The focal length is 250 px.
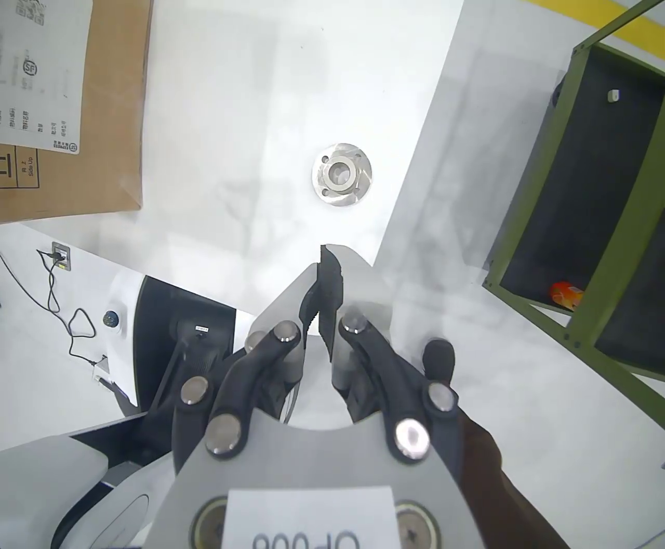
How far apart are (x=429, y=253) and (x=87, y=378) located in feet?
5.967

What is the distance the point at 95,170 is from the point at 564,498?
1860 mm

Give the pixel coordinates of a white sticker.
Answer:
[312, 525]

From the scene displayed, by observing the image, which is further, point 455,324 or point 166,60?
point 455,324

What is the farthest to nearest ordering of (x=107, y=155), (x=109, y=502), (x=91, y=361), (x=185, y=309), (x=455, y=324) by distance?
(x=91, y=361) > (x=455, y=324) > (x=185, y=309) > (x=109, y=502) > (x=107, y=155)

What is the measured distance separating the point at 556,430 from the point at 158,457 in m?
1.407

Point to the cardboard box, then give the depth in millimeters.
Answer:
(104, 130), 223 millimeters

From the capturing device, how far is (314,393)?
40.37 inches

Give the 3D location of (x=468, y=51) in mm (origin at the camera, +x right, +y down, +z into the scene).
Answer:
(431, -630, 666)

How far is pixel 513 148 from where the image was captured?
0.719m

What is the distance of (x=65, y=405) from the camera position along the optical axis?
1.384m

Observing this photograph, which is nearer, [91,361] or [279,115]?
[279,115]

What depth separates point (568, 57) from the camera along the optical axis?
61.8cm

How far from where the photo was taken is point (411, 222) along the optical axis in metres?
0.819

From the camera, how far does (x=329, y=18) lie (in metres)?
0.203

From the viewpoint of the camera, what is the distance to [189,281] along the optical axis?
11.82 inches

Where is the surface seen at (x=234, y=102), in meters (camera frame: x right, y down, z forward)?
(-0.086, -0.162, 0.238)

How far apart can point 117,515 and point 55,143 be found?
54.9 centimetres

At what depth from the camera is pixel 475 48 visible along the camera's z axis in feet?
2.167

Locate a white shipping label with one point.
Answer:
(45, 73)
